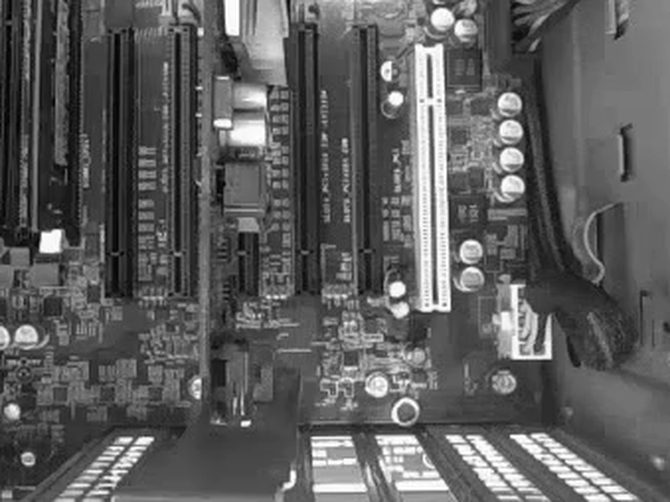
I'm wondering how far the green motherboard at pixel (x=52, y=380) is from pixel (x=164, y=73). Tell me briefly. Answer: Approximately 11.4 centimetres.
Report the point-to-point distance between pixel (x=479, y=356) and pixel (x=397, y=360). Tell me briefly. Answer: About 2.8 centimetres apart.
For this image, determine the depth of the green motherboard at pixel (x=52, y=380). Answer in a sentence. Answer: I'd estimate 27.0 centimetres.
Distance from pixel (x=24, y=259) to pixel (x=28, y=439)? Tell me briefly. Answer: Just about 6.3 centimetres.
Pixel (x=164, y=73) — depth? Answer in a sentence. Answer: I'd say 26.7 centimetres.
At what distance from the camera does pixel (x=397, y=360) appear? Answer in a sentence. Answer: I'd say 27.3 centimetres.
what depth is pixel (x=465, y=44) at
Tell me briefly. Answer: Around 27.1 centimetres.
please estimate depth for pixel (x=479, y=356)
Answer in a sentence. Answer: The depth is 27.5 centimetres.
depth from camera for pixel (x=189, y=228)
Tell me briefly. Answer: Estimated at 26.4 centimetres.
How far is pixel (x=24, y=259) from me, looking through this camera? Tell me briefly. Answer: Looks like 26.8 centimetres.
